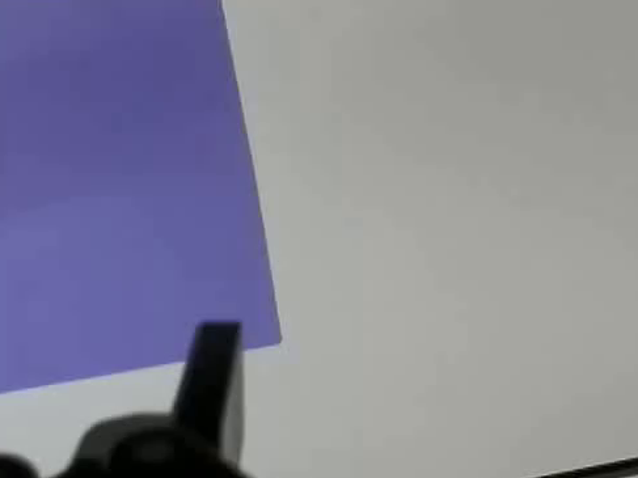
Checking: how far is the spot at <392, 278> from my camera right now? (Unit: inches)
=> It's 25.6 inches away.
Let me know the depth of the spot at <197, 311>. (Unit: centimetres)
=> The camera is 64.1 centimetres from the spot at <197, 311>.
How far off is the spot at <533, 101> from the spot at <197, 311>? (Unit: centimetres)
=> Around 25.7 centimetres, point to point.
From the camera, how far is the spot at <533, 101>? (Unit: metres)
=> 0.603 metres or so.
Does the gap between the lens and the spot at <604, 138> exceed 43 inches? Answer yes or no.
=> no
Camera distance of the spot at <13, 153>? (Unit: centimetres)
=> Looks like 57.2 centimetres.
